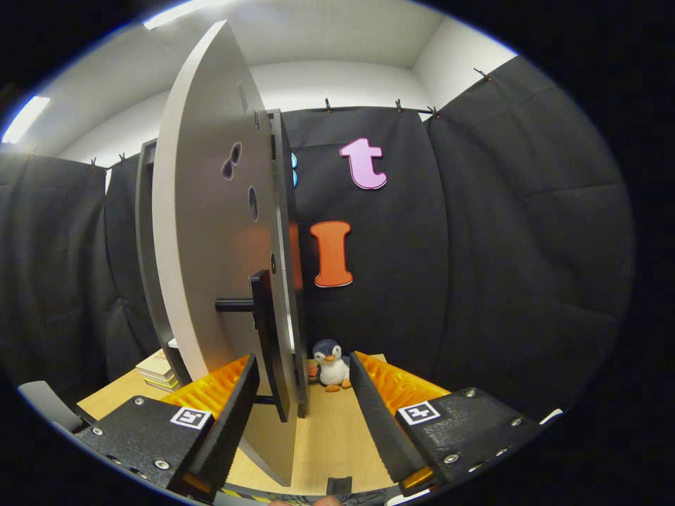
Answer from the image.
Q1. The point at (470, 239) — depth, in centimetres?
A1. 98.5 cm

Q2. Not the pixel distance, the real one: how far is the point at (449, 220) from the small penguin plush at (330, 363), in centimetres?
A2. 89.8 cm

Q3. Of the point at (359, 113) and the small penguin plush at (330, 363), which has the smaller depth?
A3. the small penguin plush at (330, 363)

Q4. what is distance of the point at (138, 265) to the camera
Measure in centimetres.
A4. 86.2 cm

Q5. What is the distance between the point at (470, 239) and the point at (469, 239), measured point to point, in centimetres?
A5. 0.4 cm

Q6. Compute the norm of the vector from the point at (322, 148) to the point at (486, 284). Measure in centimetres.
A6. 109.0 cm

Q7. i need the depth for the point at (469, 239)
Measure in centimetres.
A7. 98.6 cm

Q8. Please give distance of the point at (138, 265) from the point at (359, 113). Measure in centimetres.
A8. 147.2 cm

